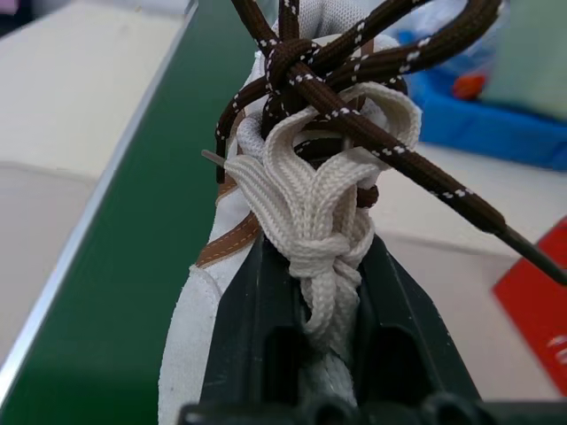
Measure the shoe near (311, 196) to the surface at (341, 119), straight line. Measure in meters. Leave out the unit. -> 0.015
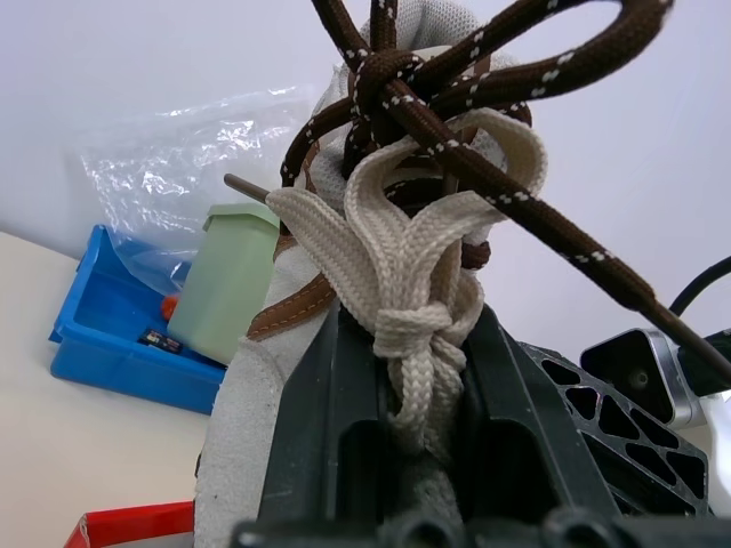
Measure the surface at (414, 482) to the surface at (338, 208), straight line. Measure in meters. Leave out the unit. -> 0.049
